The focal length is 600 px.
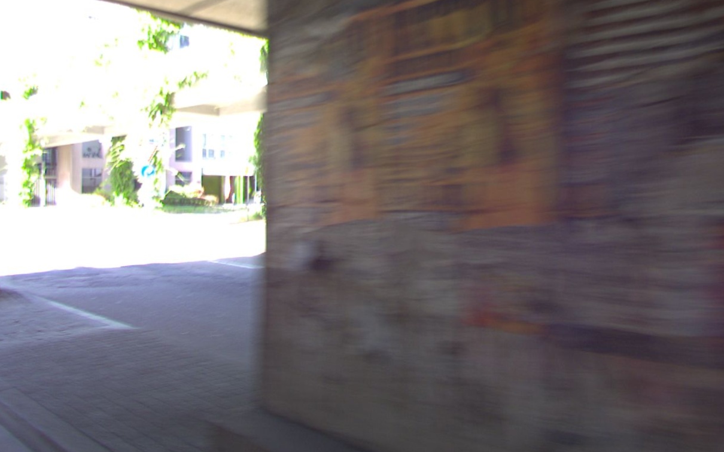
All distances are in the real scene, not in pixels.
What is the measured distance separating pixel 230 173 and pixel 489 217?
49873mm

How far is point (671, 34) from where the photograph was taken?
5.48 ft

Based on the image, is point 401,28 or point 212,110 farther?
point 212,110

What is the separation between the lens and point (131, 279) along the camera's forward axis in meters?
10.7

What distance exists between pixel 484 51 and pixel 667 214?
31.3 inches

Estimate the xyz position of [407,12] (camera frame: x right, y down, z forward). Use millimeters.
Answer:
(177, -816, 2283)

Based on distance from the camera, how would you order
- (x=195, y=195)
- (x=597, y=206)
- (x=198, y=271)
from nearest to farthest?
(x=597, y=206)
(x=198, y=271)
(x=195, y=195)

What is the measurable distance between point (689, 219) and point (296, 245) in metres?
15.3

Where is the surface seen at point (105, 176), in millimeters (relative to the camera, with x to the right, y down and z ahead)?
(-18781, -3575, 44027)

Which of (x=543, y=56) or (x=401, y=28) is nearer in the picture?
(x=543, y=56)

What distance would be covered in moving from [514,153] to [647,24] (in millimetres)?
551

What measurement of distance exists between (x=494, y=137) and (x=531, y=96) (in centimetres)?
18

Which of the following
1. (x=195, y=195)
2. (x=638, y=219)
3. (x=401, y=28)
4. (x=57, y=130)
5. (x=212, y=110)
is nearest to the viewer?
(x=638, y=219)

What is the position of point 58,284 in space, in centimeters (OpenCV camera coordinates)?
(-501, 92, 1003)

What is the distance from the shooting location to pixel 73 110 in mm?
28437

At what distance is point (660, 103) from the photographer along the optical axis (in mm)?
1702

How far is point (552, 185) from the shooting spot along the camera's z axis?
1.93m

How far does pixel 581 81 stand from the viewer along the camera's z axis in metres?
1.85

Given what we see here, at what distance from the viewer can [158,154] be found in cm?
2272

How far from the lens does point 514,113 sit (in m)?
1.97

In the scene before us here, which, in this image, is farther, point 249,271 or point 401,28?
point 249,271

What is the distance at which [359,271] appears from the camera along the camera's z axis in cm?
1251

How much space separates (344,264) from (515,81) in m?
11.1
